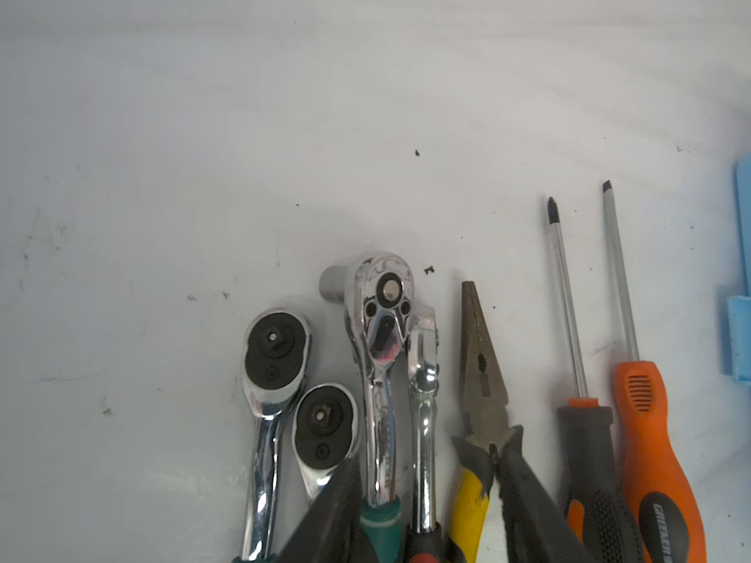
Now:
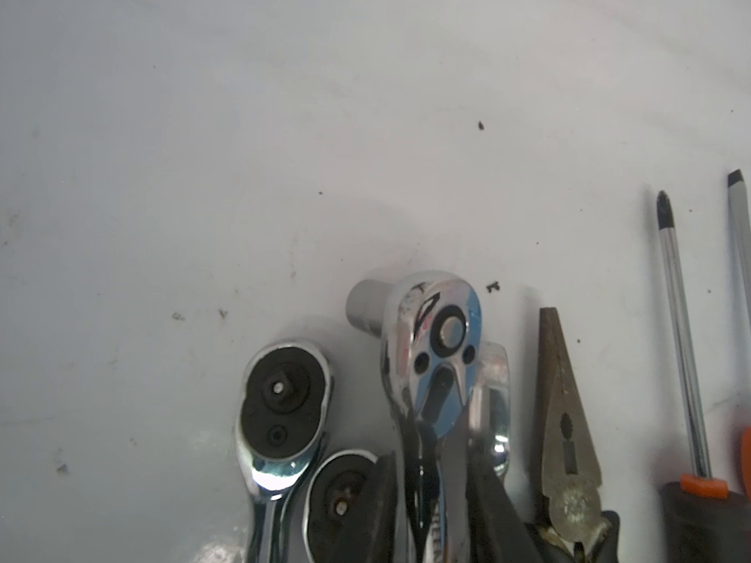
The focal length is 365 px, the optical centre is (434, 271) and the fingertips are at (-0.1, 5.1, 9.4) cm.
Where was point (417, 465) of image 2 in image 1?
[371, 384]
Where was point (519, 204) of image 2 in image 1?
[447, 210]
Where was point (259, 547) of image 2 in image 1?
[262, 450]
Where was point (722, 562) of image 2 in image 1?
[591, 449]
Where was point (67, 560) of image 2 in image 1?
[115, 475]
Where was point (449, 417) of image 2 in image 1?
[392, 349]
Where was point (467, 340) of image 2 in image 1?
[403, 297]
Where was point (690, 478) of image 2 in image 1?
[572, 398]
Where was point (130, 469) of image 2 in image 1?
[160, 409]
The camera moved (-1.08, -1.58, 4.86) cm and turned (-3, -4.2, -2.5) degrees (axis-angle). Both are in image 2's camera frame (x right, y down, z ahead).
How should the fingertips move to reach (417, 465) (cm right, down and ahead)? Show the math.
Match in image 1: (371, 384)
Lens distortion: small
Without the rotation = (371, 384) rotated by (3, 4.2, 2.5) degrees = (395, 360)
Parallax in y = 360 − 465 = -105 px
Pixels from centre = 360 − 271 = 89 px
Depth = (focal length × move down − pixels from centre × move ahead) / parallax = (365 × (-1.58) − 89 × 4.86) / (-105) = (-576.7 − 432.54) / (-105) = -1009.24 / (-105) = 9.6 cm
Right of the camera ≈ -0.4 cm
Down from the camera ≈ 4.8 cm
From the fingertips = (right, down, depth) − fingertips = (-0.4, 4.8, 9.6) − (-0.1, 5.1, 9.4) = (-0.3, -0.3, 0.2) cm
Between the fingers? yes
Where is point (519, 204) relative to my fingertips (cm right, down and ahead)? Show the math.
Match in image 1: (447, 210)
Lens distortion: small
Without the rotation = (447, 210) rotated by (3, 4.2, 2.5) degrees = (477, 191)
Parallax in x = 477 − 519 = -42 px
Pixels from centre = 477 − 434 = 43 px
Depth = (focal length × move right − pixels from centre × move ahead) / parallax = (365 × (-1.08) − 43 × 4.86) / (-42) = (-394.2 − 208.98) / (-42) = -603.18 / (-42) = 14.4 cm
Right of the camera ≈ 3.4 cm
Down from the camera ≈ -2.5 cm
From the fingertips = (right, down, depth) − fingertips = (3.4, -2.5, 14.4) − (-0.1, 5.1, 9.4) = (3.5, -7.6, 5.0) cm
Between the fingers? no
